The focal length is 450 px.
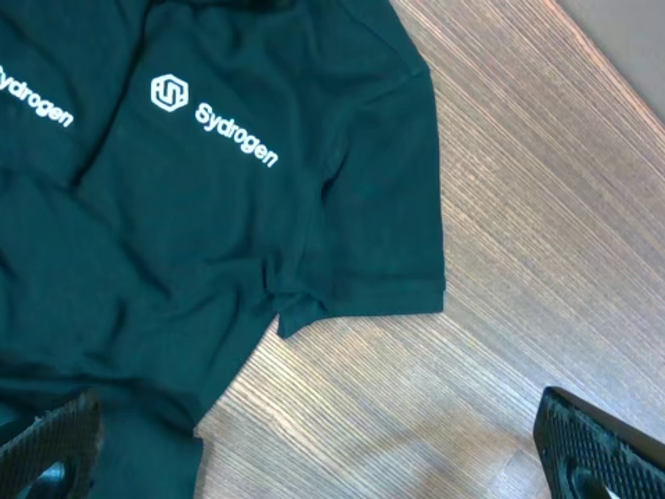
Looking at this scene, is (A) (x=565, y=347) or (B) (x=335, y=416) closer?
(B) (x=335, y=416)

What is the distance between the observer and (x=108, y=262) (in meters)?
0.267

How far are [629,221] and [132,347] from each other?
38.4cm

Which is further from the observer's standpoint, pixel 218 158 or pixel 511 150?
pixel 511 150

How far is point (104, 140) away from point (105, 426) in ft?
0.547

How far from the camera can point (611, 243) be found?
362mm

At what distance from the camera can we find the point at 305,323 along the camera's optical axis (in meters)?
0.276

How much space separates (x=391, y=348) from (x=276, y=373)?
8.2 centimetres

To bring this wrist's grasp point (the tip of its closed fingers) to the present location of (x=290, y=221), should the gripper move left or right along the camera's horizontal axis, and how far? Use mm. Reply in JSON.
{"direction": "left", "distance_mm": 23}

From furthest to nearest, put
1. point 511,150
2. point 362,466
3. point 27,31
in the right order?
point 511,150, point 362,466, point 27,31

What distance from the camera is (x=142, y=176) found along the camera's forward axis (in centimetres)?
27.5

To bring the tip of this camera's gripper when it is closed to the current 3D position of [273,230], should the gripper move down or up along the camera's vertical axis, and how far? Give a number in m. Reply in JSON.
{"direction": "up", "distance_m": 0.046}

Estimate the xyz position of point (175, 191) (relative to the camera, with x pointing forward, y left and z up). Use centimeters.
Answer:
(28.0, 9.9, 3.6)

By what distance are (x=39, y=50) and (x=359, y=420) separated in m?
0.304

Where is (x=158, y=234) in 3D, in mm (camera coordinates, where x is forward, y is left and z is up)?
(276, 108, 9)

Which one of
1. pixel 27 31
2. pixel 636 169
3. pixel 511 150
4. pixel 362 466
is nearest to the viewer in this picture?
pixel 27 31

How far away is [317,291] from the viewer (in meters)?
0.270

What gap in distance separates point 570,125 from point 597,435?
338 mm

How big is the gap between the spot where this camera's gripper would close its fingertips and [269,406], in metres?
0.215

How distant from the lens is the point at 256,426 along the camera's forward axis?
0.960 ft

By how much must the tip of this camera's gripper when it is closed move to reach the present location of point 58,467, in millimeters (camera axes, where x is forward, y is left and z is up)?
(-15, 47, -6)

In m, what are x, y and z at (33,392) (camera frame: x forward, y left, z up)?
(0.246, 0.167, -0.080)

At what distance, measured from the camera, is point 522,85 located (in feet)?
1.131

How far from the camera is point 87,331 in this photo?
26.3 cm

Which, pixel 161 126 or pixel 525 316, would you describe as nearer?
pixel 161 126

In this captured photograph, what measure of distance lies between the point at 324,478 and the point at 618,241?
0.957 ft

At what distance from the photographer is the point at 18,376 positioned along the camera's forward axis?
252 millimetres
